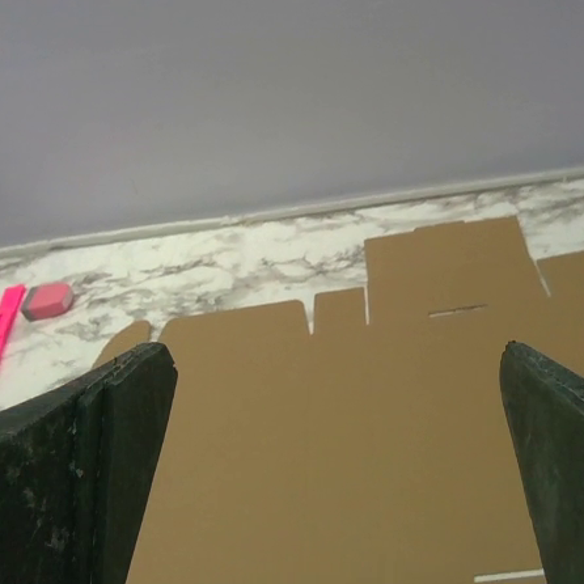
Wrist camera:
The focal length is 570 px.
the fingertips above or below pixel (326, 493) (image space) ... above
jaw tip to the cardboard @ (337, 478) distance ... 341 mm
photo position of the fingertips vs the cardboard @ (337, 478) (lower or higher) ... higher
